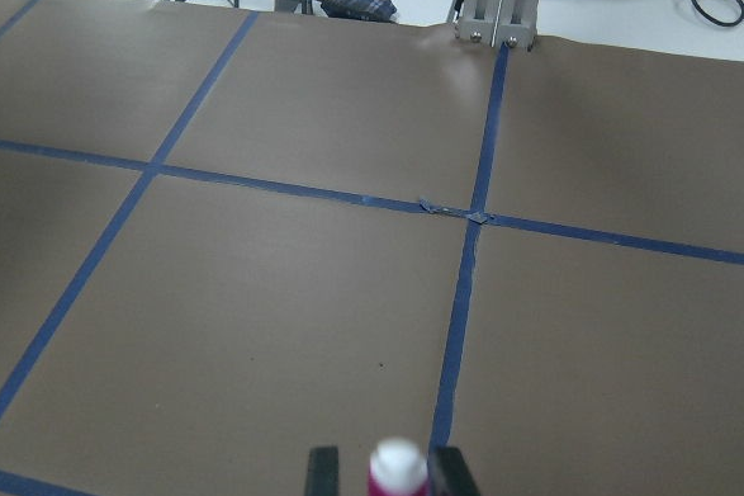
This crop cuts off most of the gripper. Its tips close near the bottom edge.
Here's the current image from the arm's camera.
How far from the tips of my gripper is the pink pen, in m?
0.008

